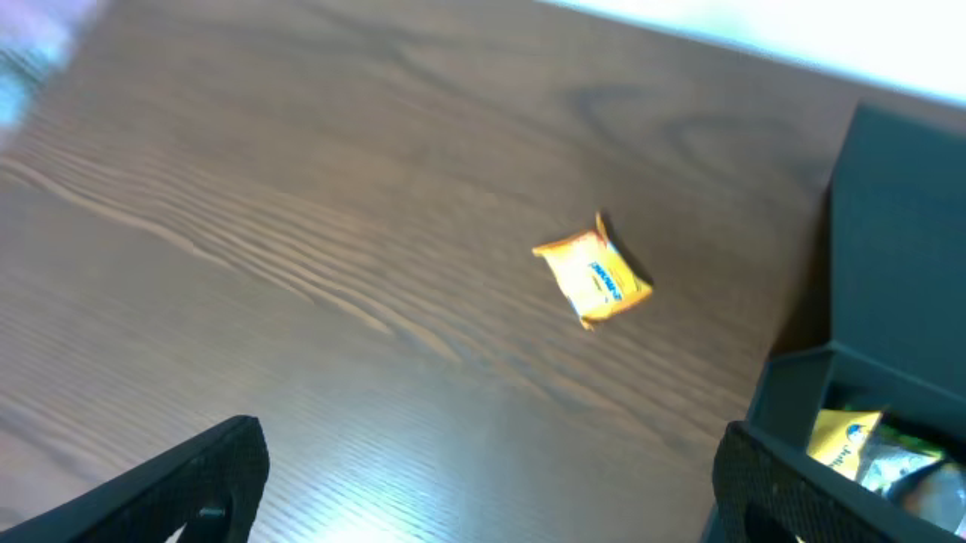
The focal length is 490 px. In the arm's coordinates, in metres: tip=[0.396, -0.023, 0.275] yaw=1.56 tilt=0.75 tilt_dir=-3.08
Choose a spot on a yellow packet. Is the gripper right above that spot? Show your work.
Yellow packet: pixel (601, 287)
Spot straight below the gripper: (508, 424)
Gap right in the picture ≈ 0.069 m
Gap up in the picture ≈ 0.098 m
Picture right, in the arm's axes = (cos(yaw), sin(yaw)) = (cos(1.56), sin(1.56)) = (0.011, 1.000)
Picture up, in the arm's axes = (-sin(yaw), cos(yaw)) = (-1.000, 0.011)
Move = gap right × picture right + gap up × picture up = 0.069 × (0.011, 1.000) + 0.098 × (-1.000, 0.011) = (-0.097, 0.070) m
Goal = tip + move = (0.396, -0.023) + (-0.097, 0.070) = (0.299, 0.047) m
Distance to move = √((-0.097)² + 0.070²) = 0.120 m
Lined up (within 0.02 m)? 0.120 ≥ 0.02, so no
